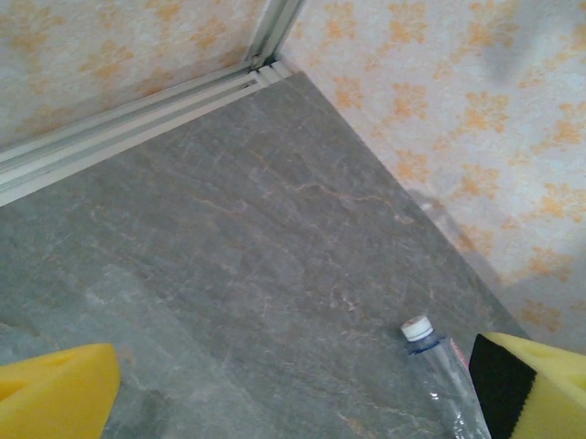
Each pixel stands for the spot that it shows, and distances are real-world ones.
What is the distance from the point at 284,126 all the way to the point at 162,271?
0.850 ft

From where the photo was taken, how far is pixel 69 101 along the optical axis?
388 millimetres

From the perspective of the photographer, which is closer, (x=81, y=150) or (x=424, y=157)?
(x=81, y=150)

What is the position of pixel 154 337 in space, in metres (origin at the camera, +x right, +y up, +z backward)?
(-0.121, -0.106, -0.324)

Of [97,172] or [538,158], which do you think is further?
[538,158]

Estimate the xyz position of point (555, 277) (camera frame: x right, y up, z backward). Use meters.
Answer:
(0.356, -0.077, -0.476)

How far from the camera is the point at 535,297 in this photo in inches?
20.06

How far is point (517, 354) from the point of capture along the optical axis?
7.5cm

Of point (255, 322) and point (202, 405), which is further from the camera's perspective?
point (255, 322)

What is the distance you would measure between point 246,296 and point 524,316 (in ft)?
1.422

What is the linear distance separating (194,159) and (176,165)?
0.077 feet

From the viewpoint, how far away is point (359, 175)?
0.524m

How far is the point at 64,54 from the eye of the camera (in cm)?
33.5

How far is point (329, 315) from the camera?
410mm

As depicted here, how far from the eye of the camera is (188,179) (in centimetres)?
40.1

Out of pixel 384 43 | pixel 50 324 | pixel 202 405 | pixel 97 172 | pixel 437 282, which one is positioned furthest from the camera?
pixel 437 282

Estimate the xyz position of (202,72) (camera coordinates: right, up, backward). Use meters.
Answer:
(-0.126, 0.217, -0.525)

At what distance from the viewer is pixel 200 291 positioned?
359mm

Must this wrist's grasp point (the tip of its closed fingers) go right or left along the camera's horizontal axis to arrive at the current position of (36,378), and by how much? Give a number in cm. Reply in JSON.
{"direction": "left", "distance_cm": 5.3}

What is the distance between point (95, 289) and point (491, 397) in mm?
322

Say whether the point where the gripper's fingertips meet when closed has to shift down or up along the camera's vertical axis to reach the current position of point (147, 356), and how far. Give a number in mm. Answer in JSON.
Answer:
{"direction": "down", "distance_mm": 85}

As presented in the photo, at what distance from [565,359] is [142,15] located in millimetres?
424

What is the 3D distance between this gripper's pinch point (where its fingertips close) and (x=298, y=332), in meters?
0.305

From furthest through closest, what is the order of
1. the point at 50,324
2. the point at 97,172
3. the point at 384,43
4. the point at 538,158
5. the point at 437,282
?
the point at 437,282, the point at 384,43, the point at 538,158, the point at 97,172, the point at 50,324

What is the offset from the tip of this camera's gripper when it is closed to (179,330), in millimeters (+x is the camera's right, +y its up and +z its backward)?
(-103, -68, -242)

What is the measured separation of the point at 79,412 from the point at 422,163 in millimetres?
511

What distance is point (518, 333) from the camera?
1.766 ft
